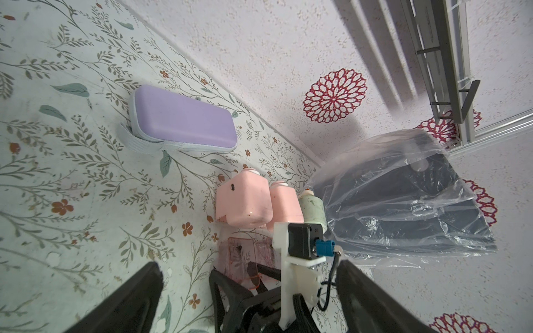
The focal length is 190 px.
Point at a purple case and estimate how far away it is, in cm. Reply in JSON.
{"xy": [171, 118], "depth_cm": 24.3}
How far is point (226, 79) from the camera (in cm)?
45.9
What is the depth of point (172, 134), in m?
0.243
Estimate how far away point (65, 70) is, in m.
0.220
